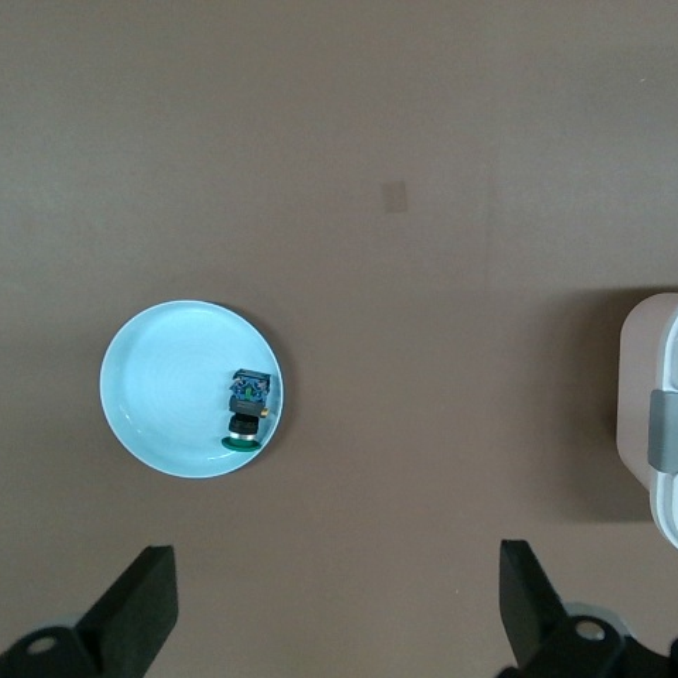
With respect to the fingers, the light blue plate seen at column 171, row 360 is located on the left.
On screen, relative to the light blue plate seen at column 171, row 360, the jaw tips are lower.
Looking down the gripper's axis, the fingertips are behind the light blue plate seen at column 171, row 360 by 40.1 centimeters.
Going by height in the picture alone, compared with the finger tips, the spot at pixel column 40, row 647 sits lower.
